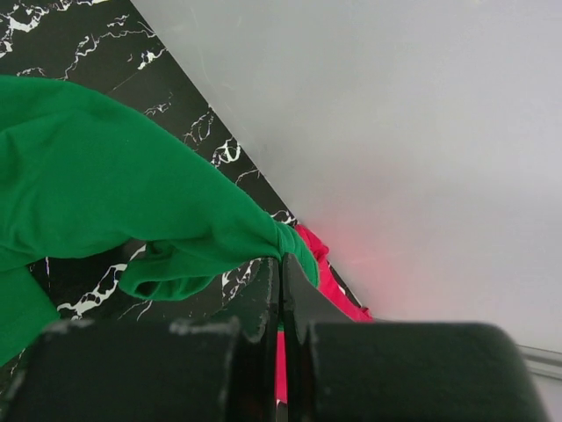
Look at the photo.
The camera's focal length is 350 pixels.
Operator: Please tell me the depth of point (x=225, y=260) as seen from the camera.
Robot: 18.1 cm
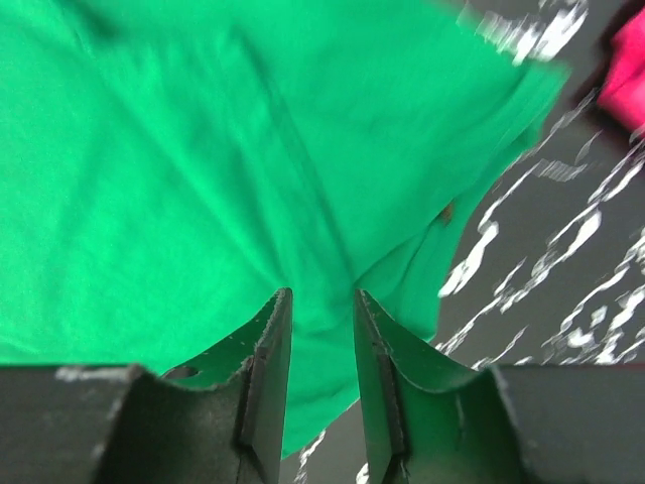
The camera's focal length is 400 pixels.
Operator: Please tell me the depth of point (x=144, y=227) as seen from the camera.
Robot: 22.1 cm
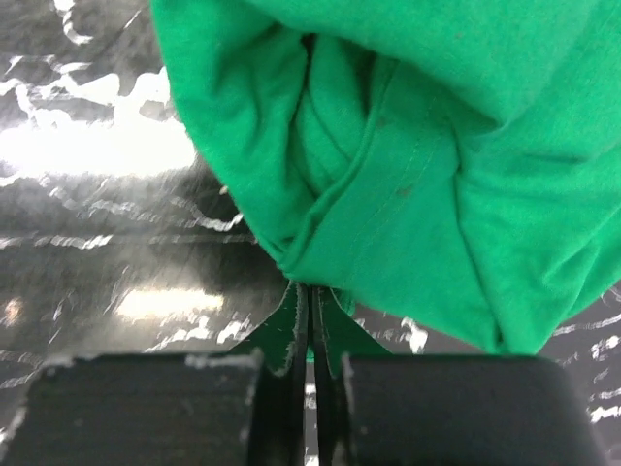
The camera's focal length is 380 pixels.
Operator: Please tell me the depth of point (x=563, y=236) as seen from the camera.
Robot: 15.2 cm
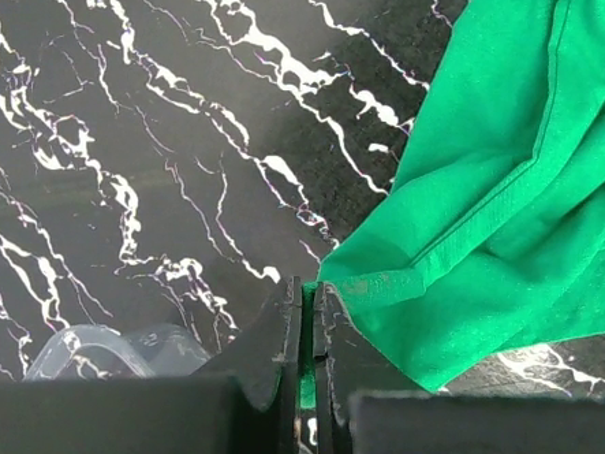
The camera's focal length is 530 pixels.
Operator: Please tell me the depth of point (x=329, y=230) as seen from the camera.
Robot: 33.4 cm
